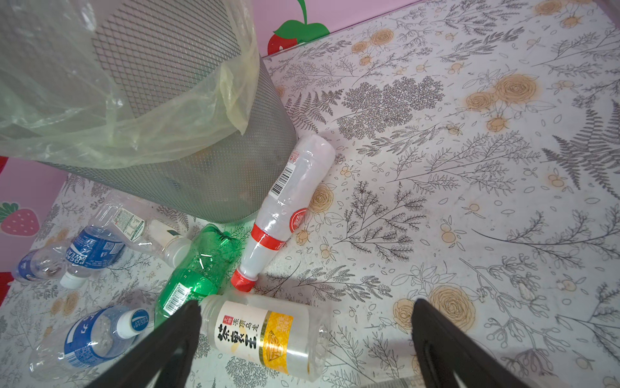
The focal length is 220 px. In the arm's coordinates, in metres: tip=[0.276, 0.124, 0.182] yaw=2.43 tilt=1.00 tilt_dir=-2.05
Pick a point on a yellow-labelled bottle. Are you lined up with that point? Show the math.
Yellow-labelled bottle: at (262, 338)
Spot straight below the gripper: (358, 313)
Error right in the picture ≈ -0.086 m
Error up in the picture ≈ -0.018 m
Picture right, in the arm's axes = (cos(yaw), sin(yaw)) = (cos(2.43), sin(2.43)) = (-0.757, 0.653)
Picture up, in the arm's axes = (-sin(yaw), cos(yaw)) = (-0.653, -0.757)
Move = error right × picture right + error up × picture up = -0.086 × (-0.757, 0.653) + (-0.018) × (-0.653, -0.757) = (0.077, -0.043) m
Goal = tip + move = (0.276, 0.124) + (0.077, -0.043) = (0.353, 0.081) m
Length of the move = √(0.077² + (-0.043)²) = 0.088 m
Lined up (within 0.02 m)? 0.088 ≥ 0.02, so no
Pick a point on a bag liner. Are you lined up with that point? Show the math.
Bag liner: at (188, 110)
Spot straight below the gripper: (358, 313)
Error right in the picture ≈ -0.082 m
Error up in the picture ≈ 0.122 m
Picture right, in the arm's axes = (cos(yaw), sin(yaw)) = (cos(2.43), sin(2.43)) = (-0.757, 0.653)
Picture up, in the arm's axes = (-sin(yaw), cos(yaw)) = (-0.653, -0.757)
Move = error right × picture right + error up × picture up = -0.082 × (-0.757, 0.653) + 0.122 × (-0.653, -0.757) = (-0.018, -0.146) m
Goal = tip + move = (0.276, 0.124) + (-0.018, -0.146) = (0.258, -0.022) m
Length of the move = √((-0.018)² + (-0.146)²) = 0.147 m
Lined up (within 0.02 m)? 0.147 ≥ 0.02, so no
